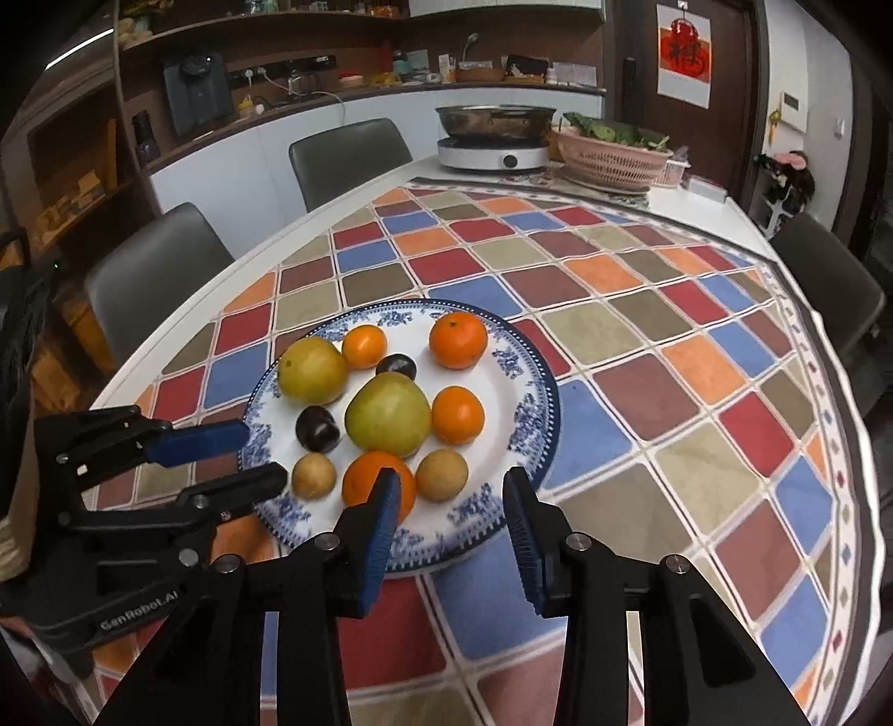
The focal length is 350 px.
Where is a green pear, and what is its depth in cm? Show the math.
Pixel: (389, 414)
Edges: (365, 450), (415, 383)
Size in pixels = √((415 − 365)² + (450 − 383)²) = 84 px
Actual size ≈ 4.5 cm
Depth = focal length × actual size ÷ size in pixels = 350 × 4.5 ÷ 84 = 18.8 cm
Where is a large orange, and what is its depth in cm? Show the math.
Pixel: (457, 339)
Edges: (429, 340), (487, 340)
Size in pixels = 487 − 429 = 58 px
Actual size ≈ 4.0 cm
Depth = focal length × actual size ÷ size in pixels = 350 × 4.0 ÷ 58 = 24.1 cm
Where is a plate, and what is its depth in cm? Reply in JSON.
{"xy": [513, 381], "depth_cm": 22.8}
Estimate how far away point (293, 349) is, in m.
0.209
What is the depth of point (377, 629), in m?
0.139
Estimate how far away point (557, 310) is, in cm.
29.1
